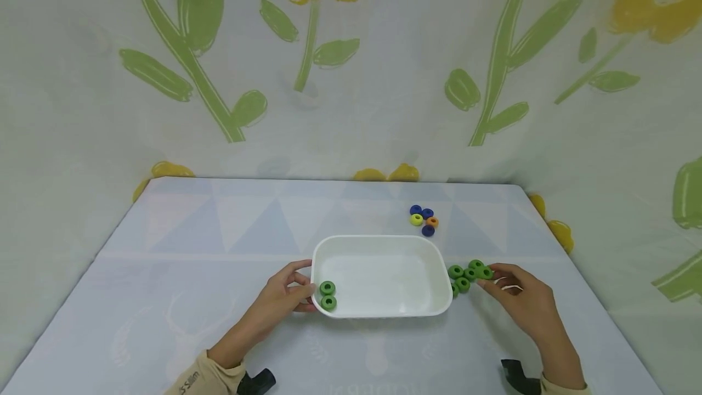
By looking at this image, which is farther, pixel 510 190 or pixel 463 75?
pixel 510 190

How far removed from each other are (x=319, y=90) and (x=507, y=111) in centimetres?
43.3

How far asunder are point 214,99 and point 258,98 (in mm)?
86

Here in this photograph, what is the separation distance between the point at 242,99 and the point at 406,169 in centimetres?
43.6

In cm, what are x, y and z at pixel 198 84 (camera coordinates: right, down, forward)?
(-29.8, -24.0, 49.4)

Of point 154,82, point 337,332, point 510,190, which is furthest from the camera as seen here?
point 510,190

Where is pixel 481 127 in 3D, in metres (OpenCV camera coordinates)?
(0.308, -0.185, 0.617)

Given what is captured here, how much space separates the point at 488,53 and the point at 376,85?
0.219 m

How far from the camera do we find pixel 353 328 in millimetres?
448

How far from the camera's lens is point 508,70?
513mm

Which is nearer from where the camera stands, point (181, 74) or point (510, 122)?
point (181, 74)

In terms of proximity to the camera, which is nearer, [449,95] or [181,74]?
[181,74]

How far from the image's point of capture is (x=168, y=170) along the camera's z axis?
2.137 ft

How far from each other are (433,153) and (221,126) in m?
0.515

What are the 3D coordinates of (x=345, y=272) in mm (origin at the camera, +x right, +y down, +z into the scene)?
(-15, 161, 492)

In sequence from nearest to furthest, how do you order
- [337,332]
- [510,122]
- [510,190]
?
[337,332]
[510,122]
[510,190]

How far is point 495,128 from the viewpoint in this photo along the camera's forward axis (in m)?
0.626

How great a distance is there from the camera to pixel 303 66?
0.488 m

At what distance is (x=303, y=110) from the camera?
0.560 m

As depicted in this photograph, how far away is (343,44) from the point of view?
462mm

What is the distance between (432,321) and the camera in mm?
467

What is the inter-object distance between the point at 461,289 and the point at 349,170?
0.407m

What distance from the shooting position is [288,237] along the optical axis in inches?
22.07
